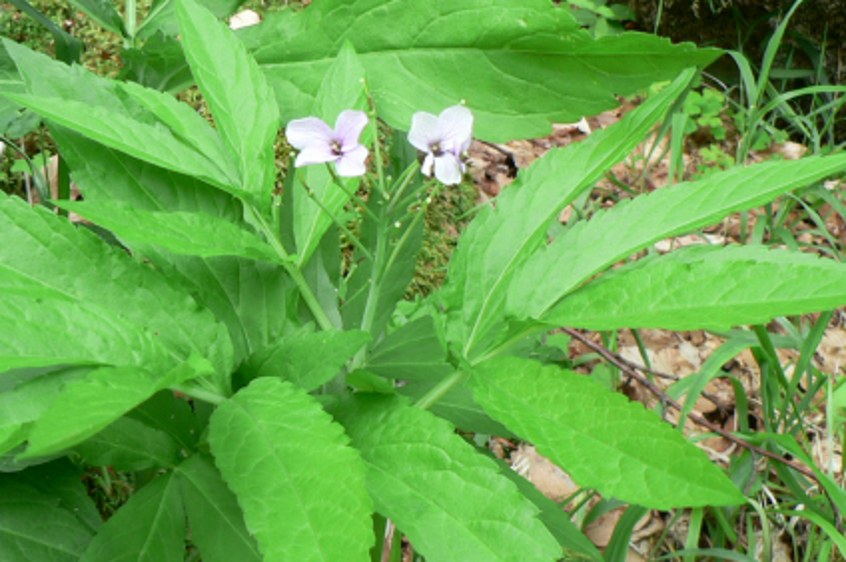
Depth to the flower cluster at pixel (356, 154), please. about 11 inches
